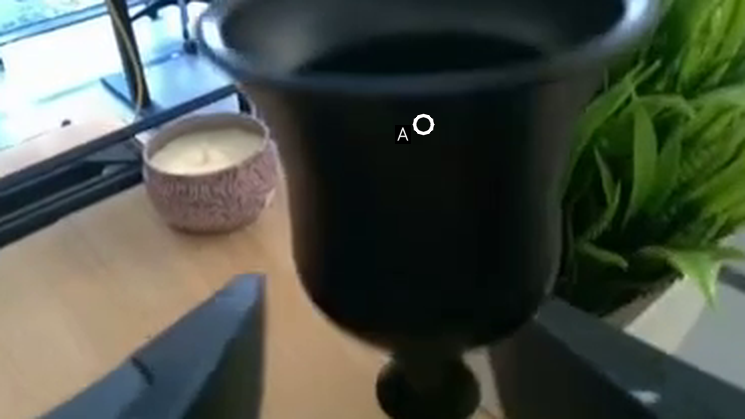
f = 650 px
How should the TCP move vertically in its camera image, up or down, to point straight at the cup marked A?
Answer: Up
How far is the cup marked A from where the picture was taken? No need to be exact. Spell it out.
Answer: Six centimetres
